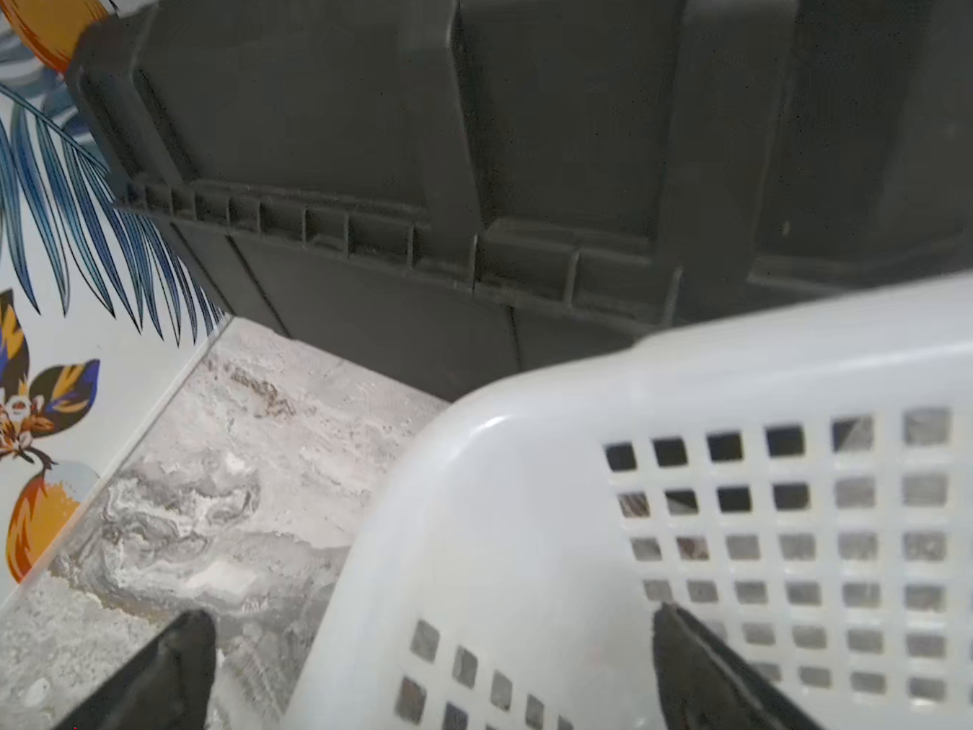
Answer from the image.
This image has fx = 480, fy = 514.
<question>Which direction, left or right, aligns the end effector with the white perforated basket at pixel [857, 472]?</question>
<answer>right</answer>
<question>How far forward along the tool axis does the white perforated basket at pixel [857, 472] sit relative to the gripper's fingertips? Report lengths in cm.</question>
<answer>1.2 cm</answer>
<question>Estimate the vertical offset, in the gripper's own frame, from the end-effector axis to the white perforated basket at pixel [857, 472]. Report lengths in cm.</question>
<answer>up 2.8 cm</answer>
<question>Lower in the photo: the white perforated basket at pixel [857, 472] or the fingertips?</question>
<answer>the fingertips</answer>
